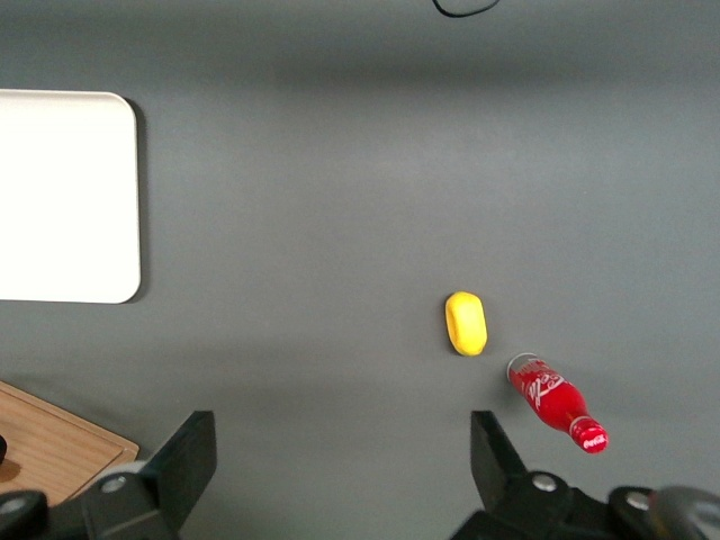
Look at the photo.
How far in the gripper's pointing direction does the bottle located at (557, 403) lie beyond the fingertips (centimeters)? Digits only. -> 27.7
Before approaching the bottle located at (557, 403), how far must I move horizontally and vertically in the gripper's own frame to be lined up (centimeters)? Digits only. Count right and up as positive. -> (+20.6, -12.0)
